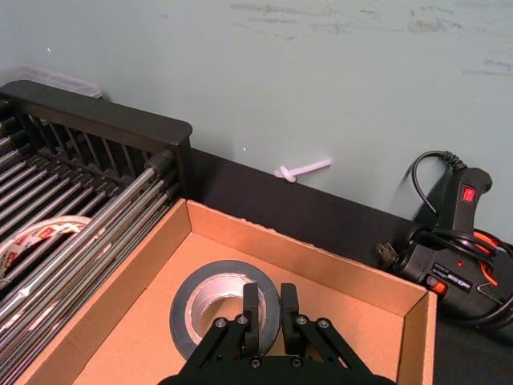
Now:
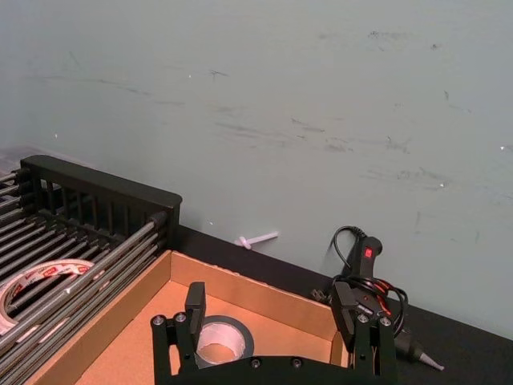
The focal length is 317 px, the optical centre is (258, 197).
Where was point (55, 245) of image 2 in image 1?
[57, 194]
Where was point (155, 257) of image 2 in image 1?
[167, 207]
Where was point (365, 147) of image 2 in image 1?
[486, 15]
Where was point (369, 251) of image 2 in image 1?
[470, 192]
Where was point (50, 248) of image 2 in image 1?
[50, 199]
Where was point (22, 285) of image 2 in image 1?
[16, 253]
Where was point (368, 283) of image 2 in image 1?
[465, 243]
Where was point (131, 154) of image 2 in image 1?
[134, 66]
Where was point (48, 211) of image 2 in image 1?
[48, 150]
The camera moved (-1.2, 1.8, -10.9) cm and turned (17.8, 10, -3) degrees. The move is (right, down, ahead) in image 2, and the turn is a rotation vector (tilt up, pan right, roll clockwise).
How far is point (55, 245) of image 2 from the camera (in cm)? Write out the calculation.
Same point in image 1: (57, 194)
Lens distortion: small
With the camera's turn undone = (57, 194) rotated by (-17.8, -10, 3) degrees = (-46, 288)
Disparity in x = -46 - 55 = -101 px
Pixels from centre = -46 - 258 = -304 px
Depth = (focal length · move right - pixels from centre · move ahead) / disparity = (317 · (-1.2) - (-304) · (-10.9)) / (-101) = (-380.4 - 3313.6) / (-101) = -3694 / (-101) = 36.6 cm
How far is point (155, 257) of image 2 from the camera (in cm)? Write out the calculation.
Same point in image 1: (167, 207)
Lens distortion: small
With the camera's turn undone = (167, 207) rotated by (-17.8, -10, 3) degrees = (92, 308)
Disparity in x = 92 - 155 = -63 px
Pixels from centre = 92 - 258 = -166 px
Depth = (focal length · move right - pixels from centre · move ahead) / disparity = (317 · (-1.2) - (-166) · (-10.9)) / (-63) = (-380.4 - 1809.4) / (-63) = -2189.8 / (-63) = 34.8 cm
